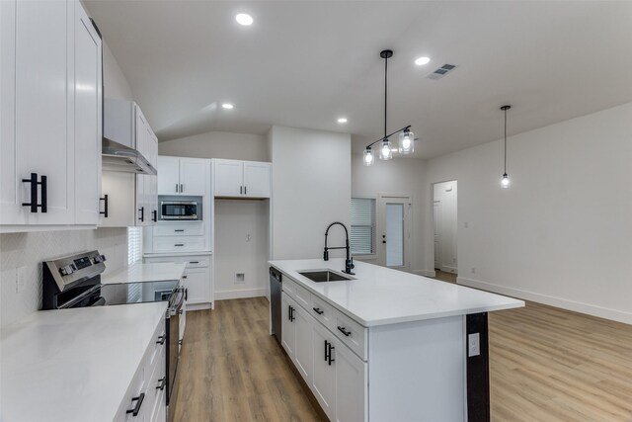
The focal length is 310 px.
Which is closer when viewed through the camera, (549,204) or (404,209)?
(549,204)

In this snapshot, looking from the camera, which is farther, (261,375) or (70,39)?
(261,375)

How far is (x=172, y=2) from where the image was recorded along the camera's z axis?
215 centimetres

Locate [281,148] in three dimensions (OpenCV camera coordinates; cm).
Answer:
(-57, -104, 527)

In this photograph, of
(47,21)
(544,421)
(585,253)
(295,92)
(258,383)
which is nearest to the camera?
(47,21)

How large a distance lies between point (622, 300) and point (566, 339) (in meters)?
1.36

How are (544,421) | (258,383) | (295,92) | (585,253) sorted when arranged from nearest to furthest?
(544,421) → (258,383) → (295,92) → (585,253)

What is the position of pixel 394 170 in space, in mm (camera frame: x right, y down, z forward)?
(1887, -973, 7551)

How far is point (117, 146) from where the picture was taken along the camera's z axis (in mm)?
1804

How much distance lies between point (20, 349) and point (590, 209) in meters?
6.17

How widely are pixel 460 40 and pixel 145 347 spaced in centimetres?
314

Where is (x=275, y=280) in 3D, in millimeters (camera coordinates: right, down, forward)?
(-461, 778, 3533)

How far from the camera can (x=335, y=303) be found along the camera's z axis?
74.2 inches

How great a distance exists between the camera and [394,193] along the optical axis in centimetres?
752

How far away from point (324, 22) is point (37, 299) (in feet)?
8.66

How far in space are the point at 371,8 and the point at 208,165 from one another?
11.5 ft

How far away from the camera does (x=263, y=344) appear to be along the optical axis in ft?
11.7

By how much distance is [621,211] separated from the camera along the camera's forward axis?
4.24 meters

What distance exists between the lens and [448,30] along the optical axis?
256 centimetres

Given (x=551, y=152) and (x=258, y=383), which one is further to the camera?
(x=551, y=152)

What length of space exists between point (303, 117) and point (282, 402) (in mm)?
3737

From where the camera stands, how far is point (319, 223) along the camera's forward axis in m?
5.47

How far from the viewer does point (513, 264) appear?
5.67 metres
